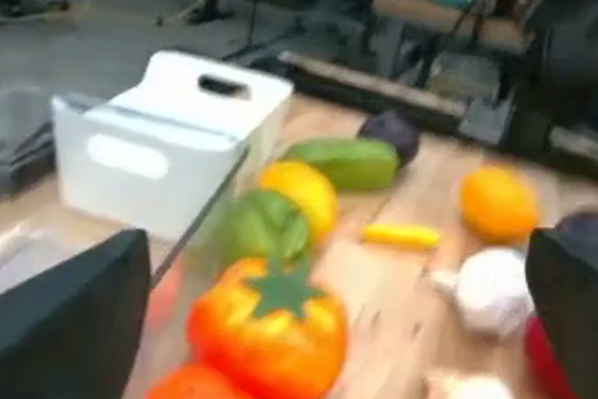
Quick one: lateral offset from the jaws to the produce seen at (266, 333)?
=> left by 2.0 cm
Along the approach direction, how far is the produce seen at (266, 333) past the fingertips?
=> about 13.5 cm
